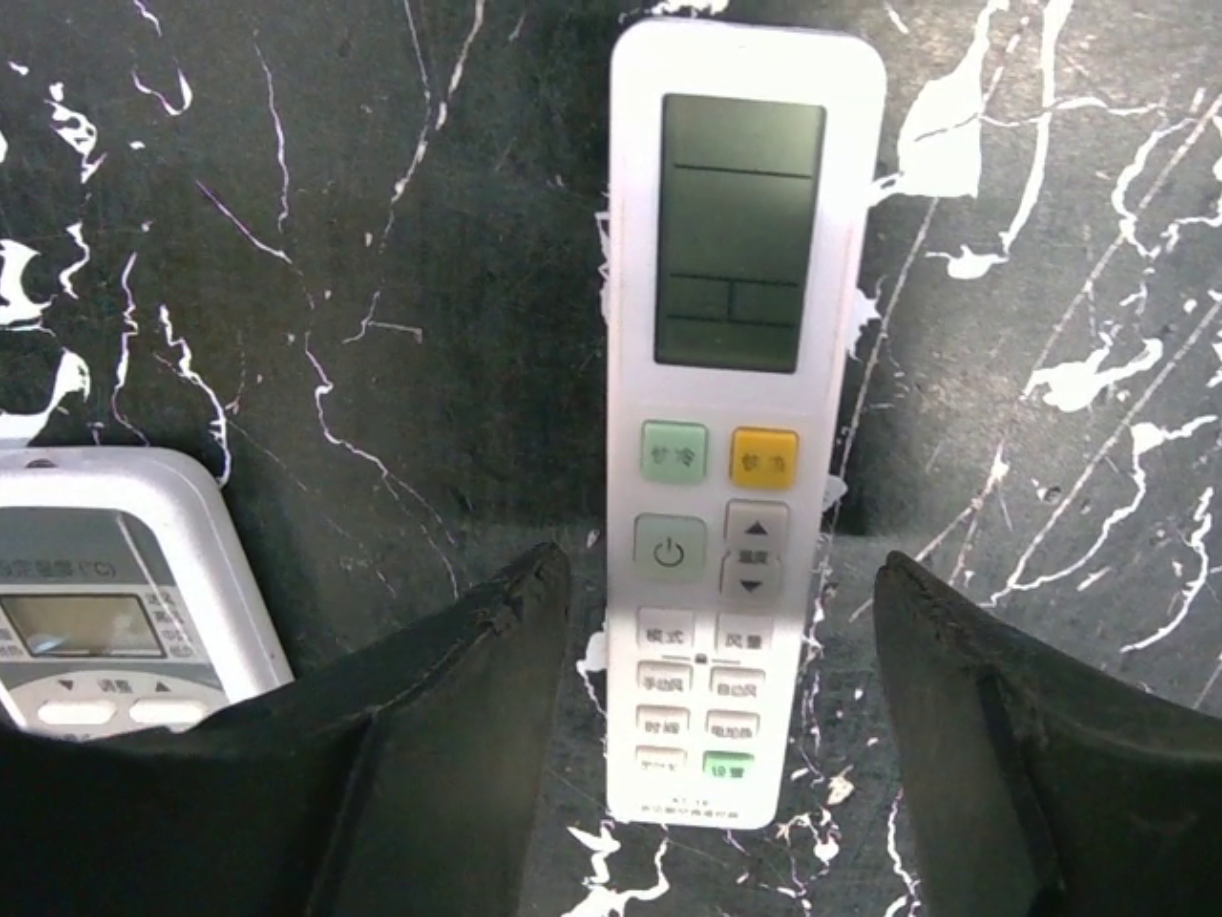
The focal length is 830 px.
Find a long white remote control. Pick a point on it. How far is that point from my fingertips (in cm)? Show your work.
Where the fingertips would meet: at (718, 565), depth ≈ 14.9 cm
Long white remote control: at (743, 100), depth ≈ 10.6 cm
Forward = object depth - fingertip depth = 10.6 - 14.9 = -4.3 cm
Right of the fingertips ≈ 0.4 cm
Down from the fingertips ≈ -6.5 cm
Distance = √(forward² + right² + down²) = √((-4.3)² + 0.4² + (-6.5)²) = 7.8 cm
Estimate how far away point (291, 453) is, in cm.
15.4
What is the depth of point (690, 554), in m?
0.138
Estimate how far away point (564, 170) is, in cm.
12.8
